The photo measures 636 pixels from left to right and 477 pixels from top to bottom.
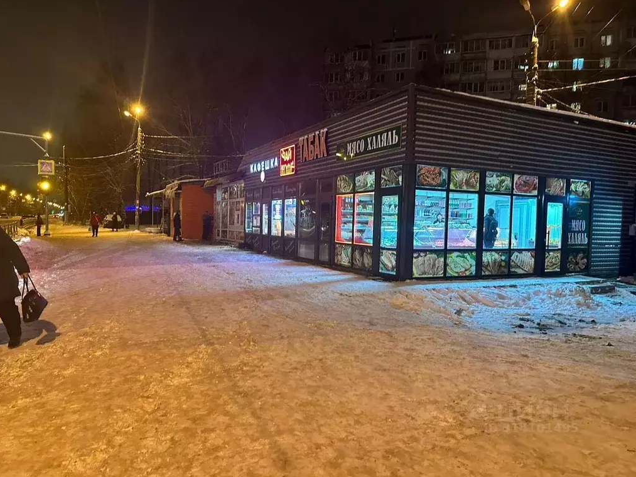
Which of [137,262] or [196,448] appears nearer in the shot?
[196,448]

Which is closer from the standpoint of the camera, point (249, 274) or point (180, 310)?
point (180, 310)

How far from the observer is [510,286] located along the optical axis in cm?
1047

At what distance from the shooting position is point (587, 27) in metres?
50.2

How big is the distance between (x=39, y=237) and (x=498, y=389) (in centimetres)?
3158

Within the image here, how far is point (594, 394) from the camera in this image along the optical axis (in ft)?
14.3

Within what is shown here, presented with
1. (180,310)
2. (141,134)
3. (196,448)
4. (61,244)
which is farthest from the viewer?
(141,134)

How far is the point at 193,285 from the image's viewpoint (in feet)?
34.0

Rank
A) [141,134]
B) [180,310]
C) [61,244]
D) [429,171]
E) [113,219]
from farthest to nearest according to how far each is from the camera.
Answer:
[113,219], [141,134], [61,244], [429,171], [180,310]

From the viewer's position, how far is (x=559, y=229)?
12964 millimetres

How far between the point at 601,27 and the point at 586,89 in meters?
10.1

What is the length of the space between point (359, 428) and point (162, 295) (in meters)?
6.63

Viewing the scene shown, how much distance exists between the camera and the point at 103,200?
56041 mm

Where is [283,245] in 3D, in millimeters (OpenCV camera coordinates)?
(-1385, 263, 17423)

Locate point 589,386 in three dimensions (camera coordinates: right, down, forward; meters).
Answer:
(2.84, 1.55, 4.55)

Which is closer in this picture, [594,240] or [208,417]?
[208,417]

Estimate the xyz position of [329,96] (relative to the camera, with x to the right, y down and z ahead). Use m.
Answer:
(1.16, -13.93, 42.57)

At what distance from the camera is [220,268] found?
13.6 meters

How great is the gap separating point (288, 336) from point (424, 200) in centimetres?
608

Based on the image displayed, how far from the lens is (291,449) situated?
128 inches

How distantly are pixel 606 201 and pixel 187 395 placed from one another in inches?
568

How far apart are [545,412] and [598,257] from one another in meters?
12.0

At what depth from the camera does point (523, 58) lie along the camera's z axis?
45.5m
